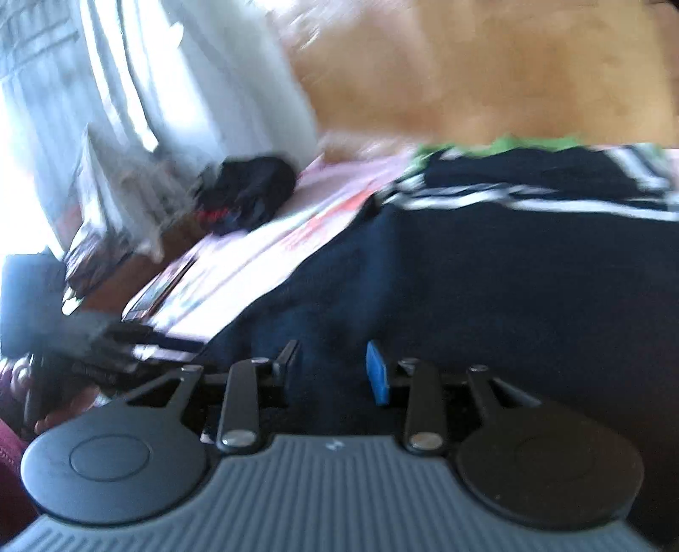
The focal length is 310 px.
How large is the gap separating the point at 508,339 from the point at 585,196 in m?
0.18

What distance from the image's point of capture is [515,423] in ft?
0.18

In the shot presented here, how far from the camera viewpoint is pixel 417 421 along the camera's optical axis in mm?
60

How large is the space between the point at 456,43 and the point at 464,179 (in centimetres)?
28.2

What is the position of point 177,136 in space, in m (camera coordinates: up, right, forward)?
(0.467, -0.524, 0.912)

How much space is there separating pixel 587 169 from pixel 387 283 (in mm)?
244

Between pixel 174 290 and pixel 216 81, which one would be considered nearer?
pixel 174 290

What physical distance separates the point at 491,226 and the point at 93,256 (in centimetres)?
87.1

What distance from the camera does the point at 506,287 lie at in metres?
0.18

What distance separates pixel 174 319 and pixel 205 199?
27.4cm

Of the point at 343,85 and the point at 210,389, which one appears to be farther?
the point at 343,85

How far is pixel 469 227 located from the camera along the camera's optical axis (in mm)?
250

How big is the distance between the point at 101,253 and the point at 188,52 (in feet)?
1.99

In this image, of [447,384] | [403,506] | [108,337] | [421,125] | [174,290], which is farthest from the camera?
[421,125]

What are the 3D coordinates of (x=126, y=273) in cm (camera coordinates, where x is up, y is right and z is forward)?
(-0.4, -52.4, 68.4)

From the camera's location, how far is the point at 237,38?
0.66 meters

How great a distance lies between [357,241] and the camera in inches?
12.07

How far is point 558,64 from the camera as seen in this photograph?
28.9 cm

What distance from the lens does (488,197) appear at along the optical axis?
0.914 ft

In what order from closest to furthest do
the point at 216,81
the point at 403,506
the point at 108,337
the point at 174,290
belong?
the point at 403,506, the point at 108,337, the point at 174,290, the point at 216,81

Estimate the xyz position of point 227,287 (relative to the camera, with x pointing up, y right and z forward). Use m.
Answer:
(-0.019, -0.126, 0.370)

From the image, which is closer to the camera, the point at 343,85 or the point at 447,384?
the point at 447,384

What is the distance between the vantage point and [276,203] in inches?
21.49
